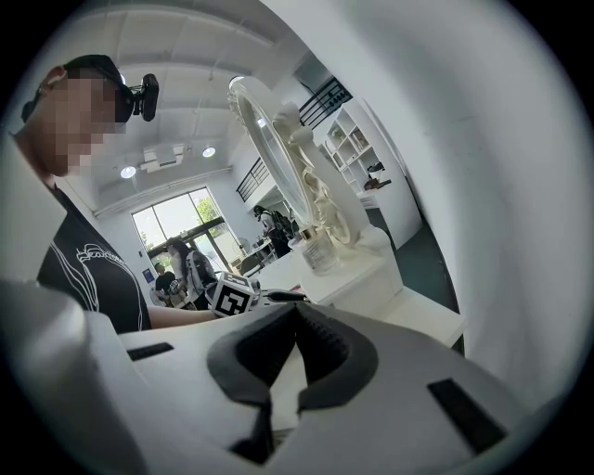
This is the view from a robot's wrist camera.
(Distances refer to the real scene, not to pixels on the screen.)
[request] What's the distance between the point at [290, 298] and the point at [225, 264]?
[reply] 5.808 m
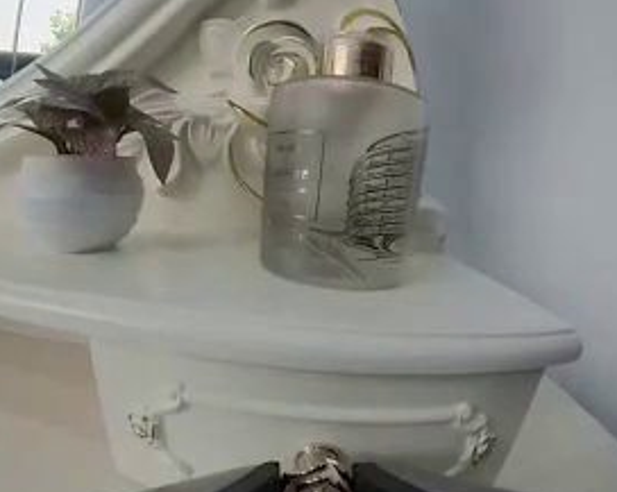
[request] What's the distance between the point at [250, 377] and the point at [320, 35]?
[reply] 0.200 m
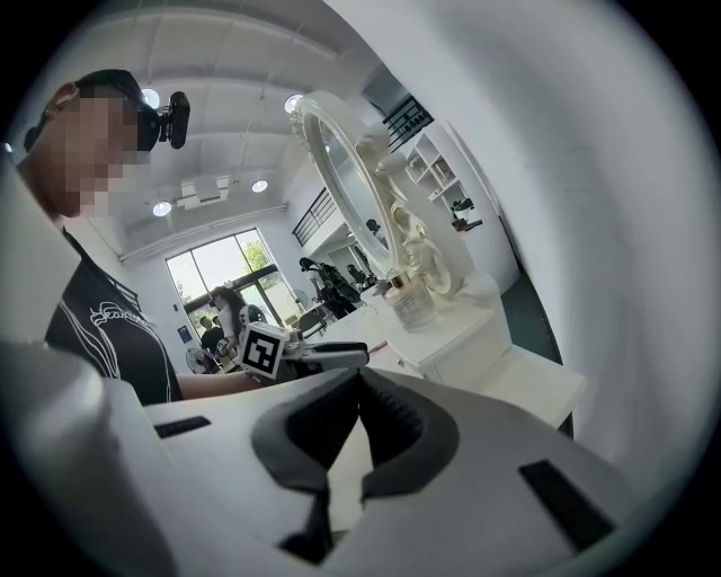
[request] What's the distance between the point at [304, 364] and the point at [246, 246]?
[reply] 6.324 m
